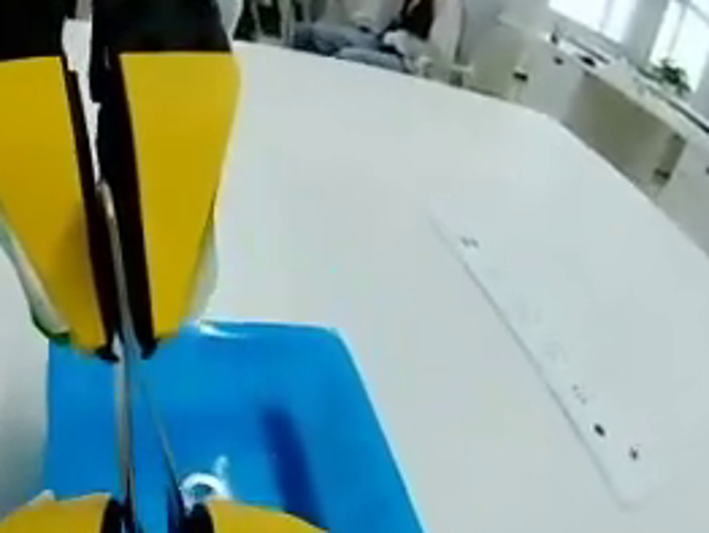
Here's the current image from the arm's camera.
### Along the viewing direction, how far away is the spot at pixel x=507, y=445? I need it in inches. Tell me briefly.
12.4 inches, roughly.

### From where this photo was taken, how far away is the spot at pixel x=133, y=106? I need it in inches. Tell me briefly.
Roughly 3.3 inches.

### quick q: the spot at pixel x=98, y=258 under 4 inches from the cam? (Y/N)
Y

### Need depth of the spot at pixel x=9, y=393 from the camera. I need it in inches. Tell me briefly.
8.4 inches from the camera.

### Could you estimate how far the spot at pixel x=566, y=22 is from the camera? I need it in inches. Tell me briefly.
It's 187.4 inches away.

